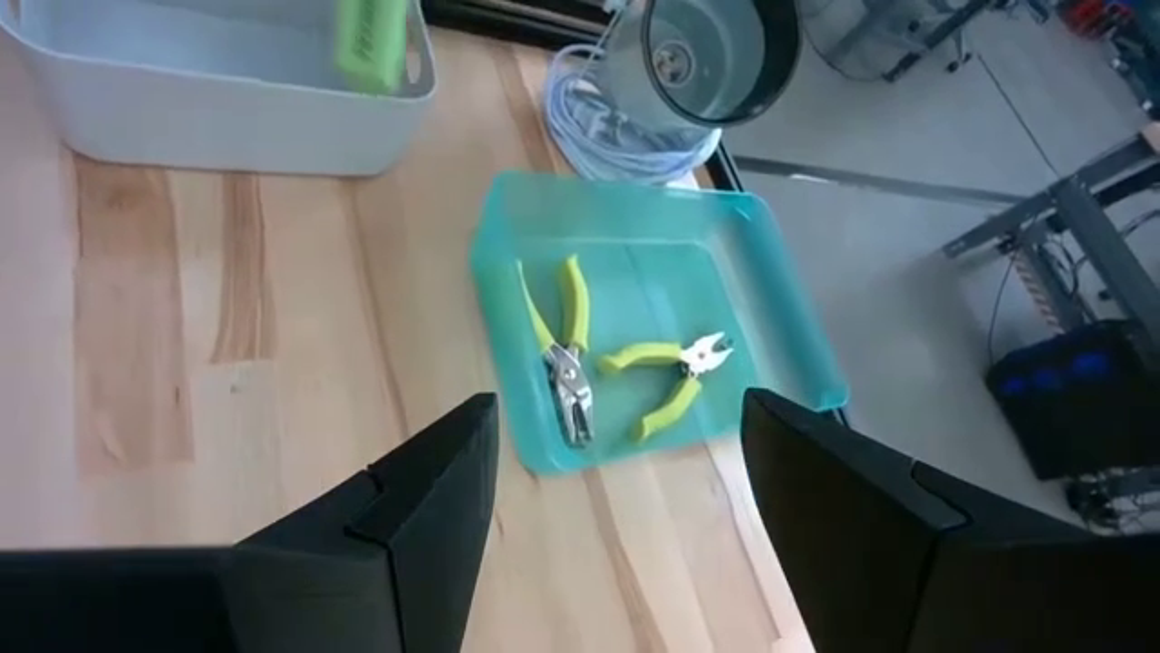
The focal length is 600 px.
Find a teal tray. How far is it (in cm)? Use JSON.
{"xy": [686, 265], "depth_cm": 51.1}
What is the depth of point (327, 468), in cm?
30.7
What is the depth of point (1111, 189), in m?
2.366
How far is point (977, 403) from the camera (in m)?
2.307
